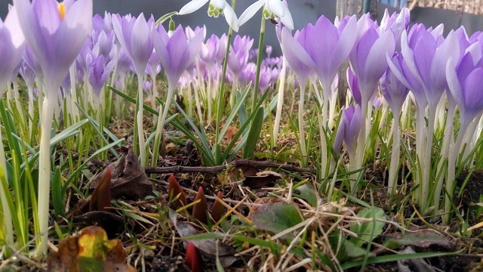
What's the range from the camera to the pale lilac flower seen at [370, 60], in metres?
0.363m
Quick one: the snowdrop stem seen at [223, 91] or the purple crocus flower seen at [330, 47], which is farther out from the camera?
the snowdrop stem
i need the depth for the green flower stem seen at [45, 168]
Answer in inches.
12.1in
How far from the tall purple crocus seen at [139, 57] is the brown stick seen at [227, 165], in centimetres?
8.5cm
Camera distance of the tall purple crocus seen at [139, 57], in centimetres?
38.8cm
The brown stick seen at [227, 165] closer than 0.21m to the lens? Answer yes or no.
no
